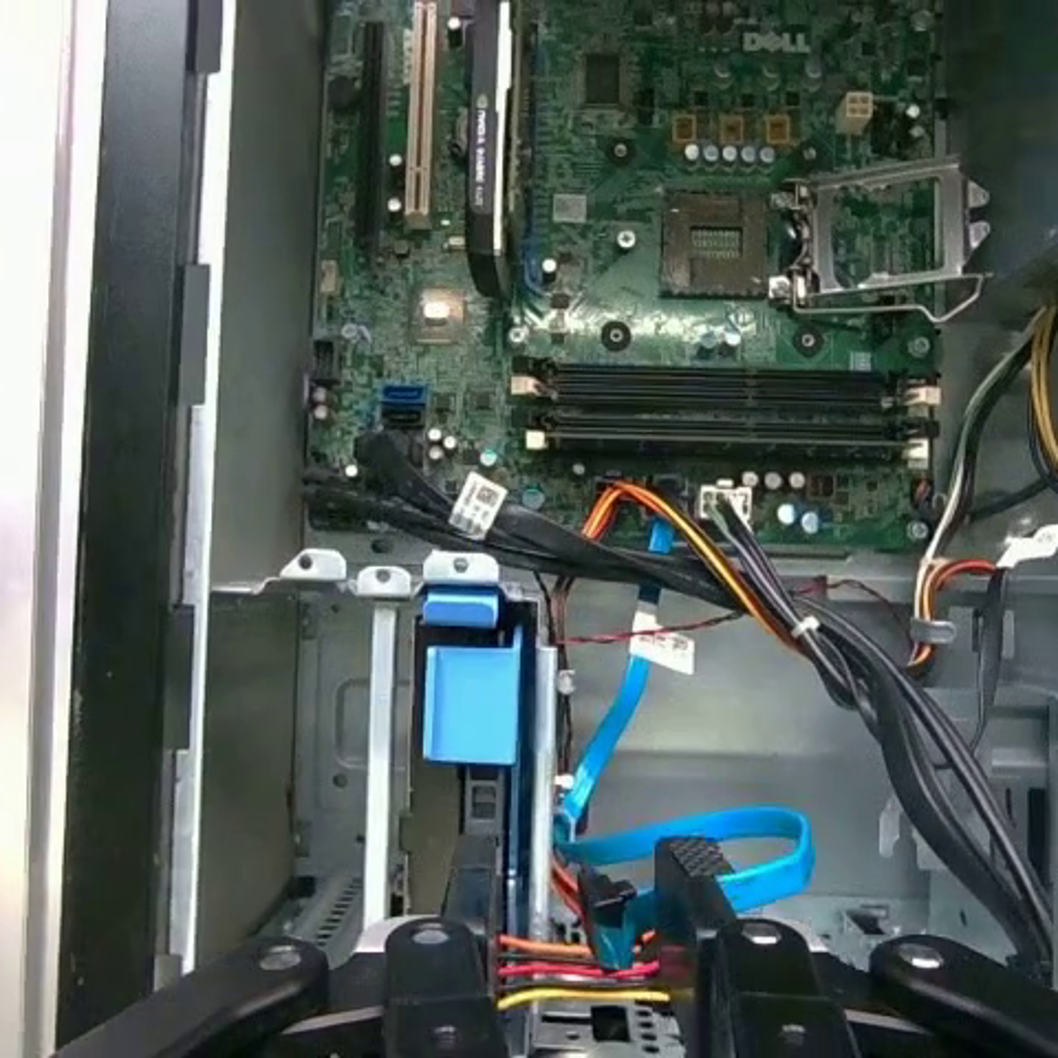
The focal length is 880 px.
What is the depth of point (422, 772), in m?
0.203
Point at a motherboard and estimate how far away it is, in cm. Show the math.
Location: (565, 298)
Edges: (317, 261), (894, 277)
Size in pixels = sqrt((894 - 317)**2 + (277 - 261)**2) = 577 px
Physical size ~ 22.1 cm
Distance from the camera = focal length * physical size / size in pixels = 880 * 22.1 / 577 = 33.7 cm
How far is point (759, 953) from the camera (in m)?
0.109
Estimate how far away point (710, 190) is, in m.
0.344
